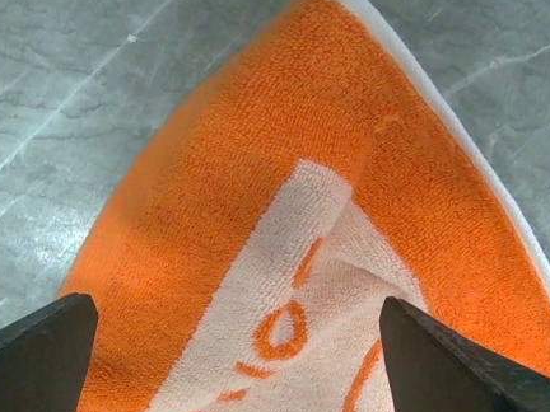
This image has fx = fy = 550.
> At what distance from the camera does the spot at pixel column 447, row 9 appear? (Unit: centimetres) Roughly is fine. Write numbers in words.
nineteen centimetres
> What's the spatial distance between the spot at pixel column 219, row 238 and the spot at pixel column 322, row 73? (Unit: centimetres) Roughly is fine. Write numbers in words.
seven centimetres
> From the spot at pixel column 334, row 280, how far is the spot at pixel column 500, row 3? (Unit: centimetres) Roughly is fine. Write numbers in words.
eleven centimetres
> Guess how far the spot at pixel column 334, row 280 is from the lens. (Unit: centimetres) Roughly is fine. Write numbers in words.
twenty-one centimetres
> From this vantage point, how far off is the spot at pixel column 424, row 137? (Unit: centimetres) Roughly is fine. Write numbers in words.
twenty centimetres
